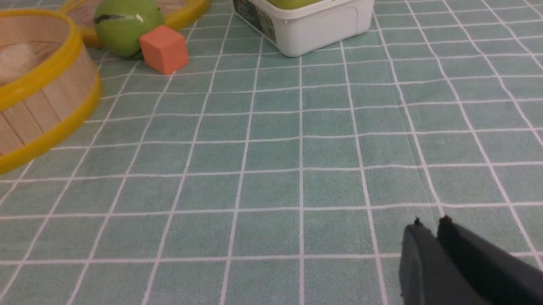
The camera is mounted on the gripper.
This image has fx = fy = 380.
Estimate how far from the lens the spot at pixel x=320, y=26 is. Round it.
0.42 m
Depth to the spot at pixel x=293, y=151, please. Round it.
0.32 m
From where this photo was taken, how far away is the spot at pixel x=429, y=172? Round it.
0.29 m
